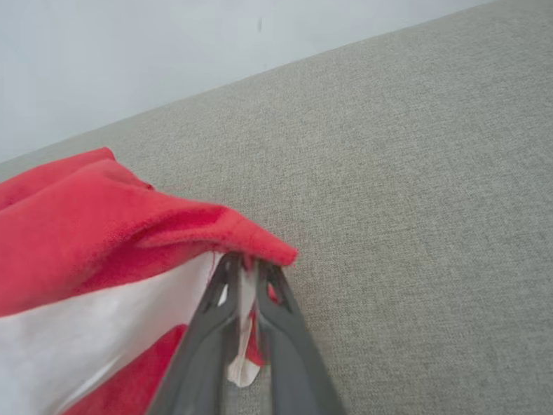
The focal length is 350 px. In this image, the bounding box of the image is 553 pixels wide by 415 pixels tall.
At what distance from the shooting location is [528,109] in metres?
0.196

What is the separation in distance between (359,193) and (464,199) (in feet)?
0.163

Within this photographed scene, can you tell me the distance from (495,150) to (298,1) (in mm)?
358

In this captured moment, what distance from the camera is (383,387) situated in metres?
0.128

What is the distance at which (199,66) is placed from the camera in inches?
19.81

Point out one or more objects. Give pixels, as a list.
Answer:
- shorts [21, 288]

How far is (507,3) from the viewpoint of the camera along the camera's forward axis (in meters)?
0.309

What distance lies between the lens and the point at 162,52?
487 mm

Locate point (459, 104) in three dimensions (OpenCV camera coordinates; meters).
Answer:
(0.110, -0.062, 0.214)

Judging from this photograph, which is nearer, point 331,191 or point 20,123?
point 331,191

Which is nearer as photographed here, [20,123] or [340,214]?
[340,214]

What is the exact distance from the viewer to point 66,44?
1.568 ft

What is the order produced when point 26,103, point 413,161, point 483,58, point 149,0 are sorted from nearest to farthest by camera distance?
point 413,161, point 483,58, point 149,0, point 26,103

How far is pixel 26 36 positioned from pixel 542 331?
2.085 feet

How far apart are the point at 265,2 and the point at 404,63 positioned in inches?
10.08

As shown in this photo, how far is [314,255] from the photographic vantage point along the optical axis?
0.170 meters

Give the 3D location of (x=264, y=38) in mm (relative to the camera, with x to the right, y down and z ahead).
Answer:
(-17, -228, 475)

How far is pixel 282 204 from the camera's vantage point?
7.80 inches
